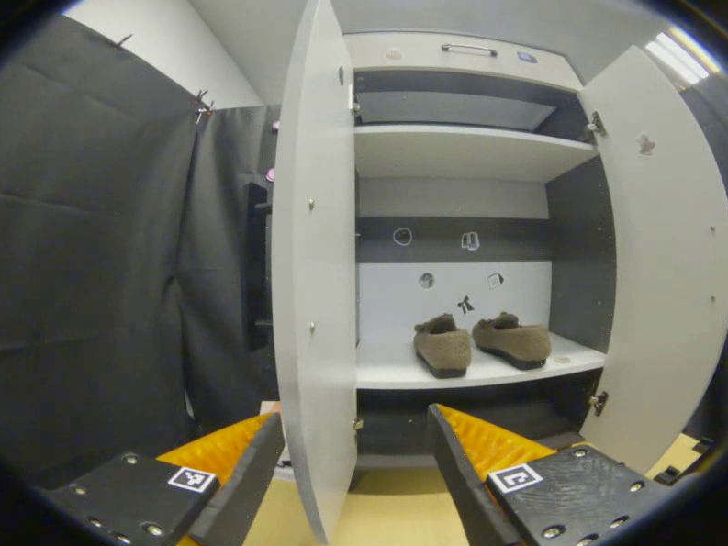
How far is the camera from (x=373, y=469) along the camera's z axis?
1.301ft

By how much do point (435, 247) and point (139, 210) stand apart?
1.008m

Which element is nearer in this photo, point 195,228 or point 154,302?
point 154,302

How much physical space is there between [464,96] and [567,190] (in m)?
0.357

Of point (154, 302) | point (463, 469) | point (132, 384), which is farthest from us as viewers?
point (154, 302)

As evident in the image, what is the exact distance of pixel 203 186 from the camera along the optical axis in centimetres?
106.5

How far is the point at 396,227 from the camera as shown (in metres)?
0.729

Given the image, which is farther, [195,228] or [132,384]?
[195,228]

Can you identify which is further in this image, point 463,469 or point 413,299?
point 413,299

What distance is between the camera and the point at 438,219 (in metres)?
0.720

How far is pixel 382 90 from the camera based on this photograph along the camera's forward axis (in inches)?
20.81

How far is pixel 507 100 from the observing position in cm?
50.8

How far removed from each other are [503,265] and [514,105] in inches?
18.19

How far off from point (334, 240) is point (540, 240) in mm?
657

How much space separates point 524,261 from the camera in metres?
0.696

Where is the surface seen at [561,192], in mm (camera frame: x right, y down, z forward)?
(510, -229, 604)

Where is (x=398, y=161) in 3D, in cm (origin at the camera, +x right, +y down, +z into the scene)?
(8.0, -28.1, 61.2)

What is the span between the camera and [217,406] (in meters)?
1.015

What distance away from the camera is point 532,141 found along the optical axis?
43.9cm

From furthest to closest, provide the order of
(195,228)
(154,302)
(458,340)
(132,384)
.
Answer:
1. (195,228)
2. (154,302)
3. (132,384)
4. (458,340)

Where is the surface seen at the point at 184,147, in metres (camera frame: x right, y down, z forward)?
(-0.809, -0.647, 1.039)

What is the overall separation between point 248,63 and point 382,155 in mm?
2721

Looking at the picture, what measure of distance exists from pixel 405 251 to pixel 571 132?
550 mm
